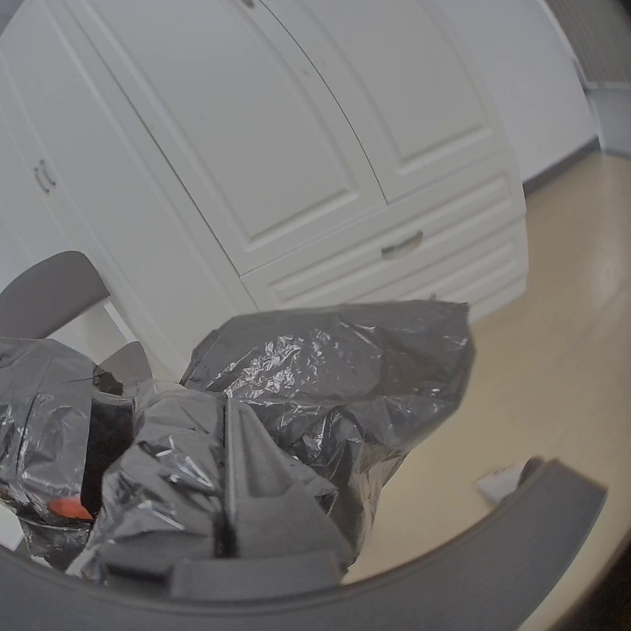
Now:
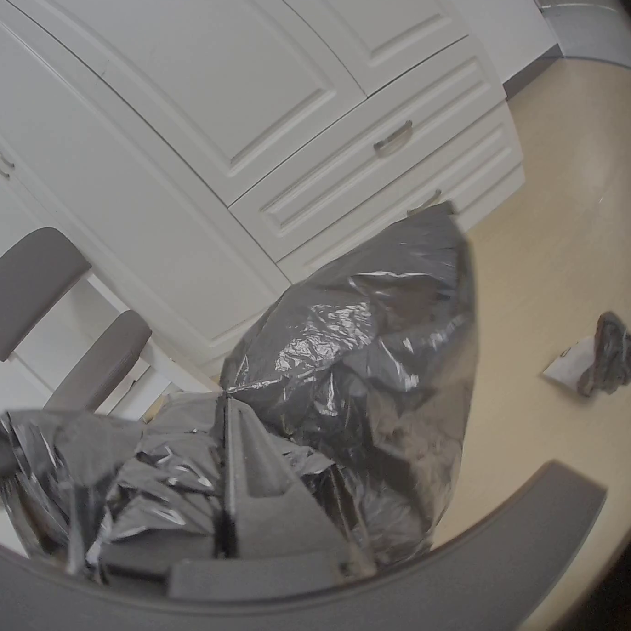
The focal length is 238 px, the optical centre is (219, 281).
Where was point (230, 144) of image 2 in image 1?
[253, 224]
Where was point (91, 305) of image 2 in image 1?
[101, 322]
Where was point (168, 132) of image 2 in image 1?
[200, 199]
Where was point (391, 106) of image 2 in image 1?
[408, 215]
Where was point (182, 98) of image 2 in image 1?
[219, 171]
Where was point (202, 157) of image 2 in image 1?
[226, 229]
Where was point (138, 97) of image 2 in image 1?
[179, 160]
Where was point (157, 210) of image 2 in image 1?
[178, 262]
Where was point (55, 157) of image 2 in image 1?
[95, 190]
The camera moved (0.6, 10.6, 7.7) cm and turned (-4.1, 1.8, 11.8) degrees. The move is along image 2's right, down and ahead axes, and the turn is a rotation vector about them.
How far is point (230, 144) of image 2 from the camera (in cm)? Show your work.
Match in image 1: (253, 224)
Lens distortion: too large to triangulate
Depth ≈ 47.1 cm
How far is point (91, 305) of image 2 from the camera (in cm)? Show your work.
Match in image 1: (101, 322)
Lens distortion: too large to triangulate
Depth ≈ 78.7 cm
